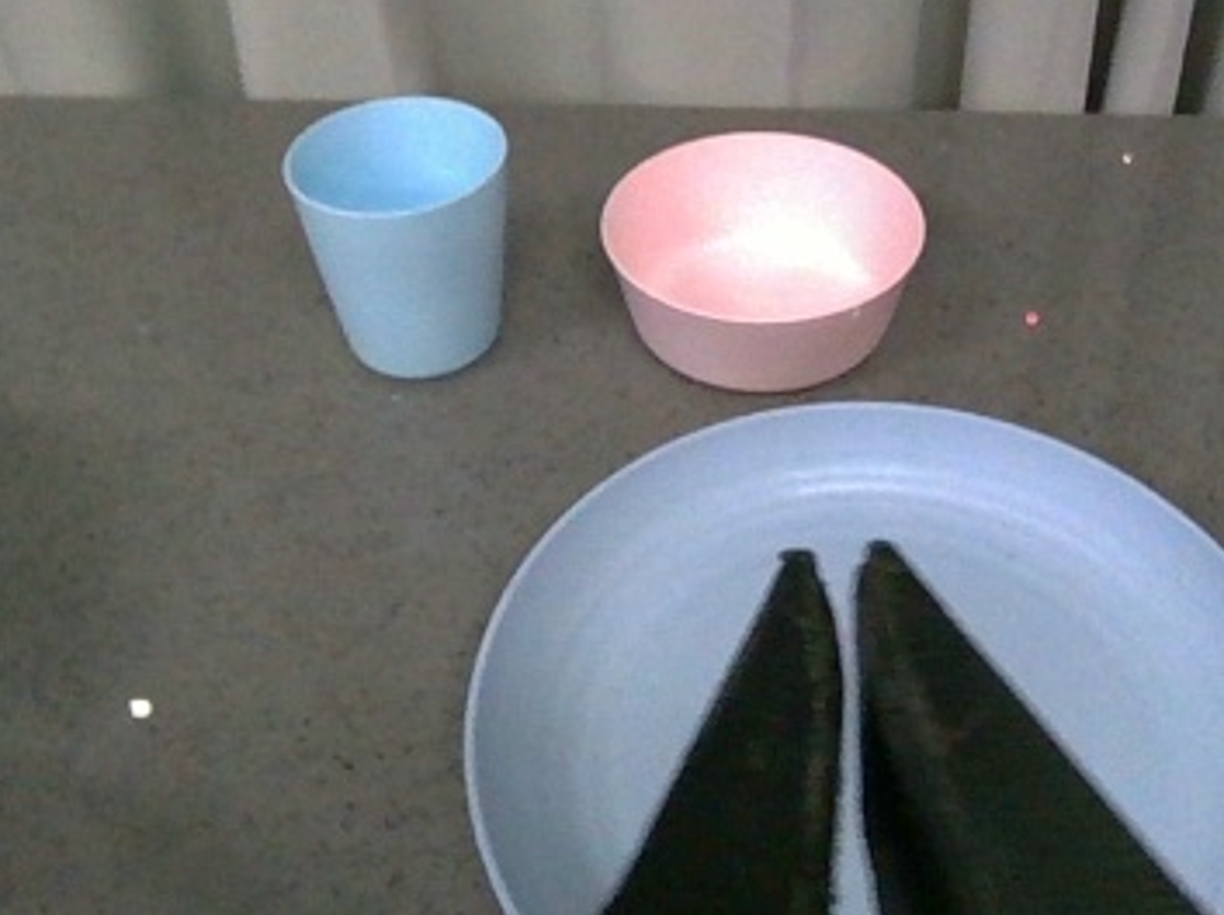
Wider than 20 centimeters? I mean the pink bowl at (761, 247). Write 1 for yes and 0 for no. 0
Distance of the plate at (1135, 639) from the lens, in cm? Around 40.0 centimeters.
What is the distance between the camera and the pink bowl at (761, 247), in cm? Around 55.7 centimeters.
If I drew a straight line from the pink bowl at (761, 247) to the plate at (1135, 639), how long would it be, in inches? Around 8.7 inches.
